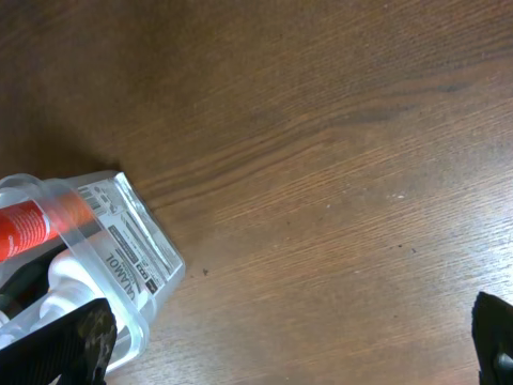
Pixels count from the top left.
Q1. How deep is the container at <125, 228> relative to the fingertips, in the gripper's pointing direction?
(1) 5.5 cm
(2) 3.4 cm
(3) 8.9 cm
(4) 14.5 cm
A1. (4) 14.5 cm

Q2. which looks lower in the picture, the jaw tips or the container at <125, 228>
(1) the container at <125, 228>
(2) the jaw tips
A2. (2) the jaw tips

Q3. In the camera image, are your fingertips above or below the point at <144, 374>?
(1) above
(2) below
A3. (1) above

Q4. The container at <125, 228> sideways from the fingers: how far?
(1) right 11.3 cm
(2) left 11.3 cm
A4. (2) left 11.3 cm

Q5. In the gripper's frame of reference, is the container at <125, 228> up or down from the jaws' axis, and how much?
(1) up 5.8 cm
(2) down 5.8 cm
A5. (2) down 5.8 cm

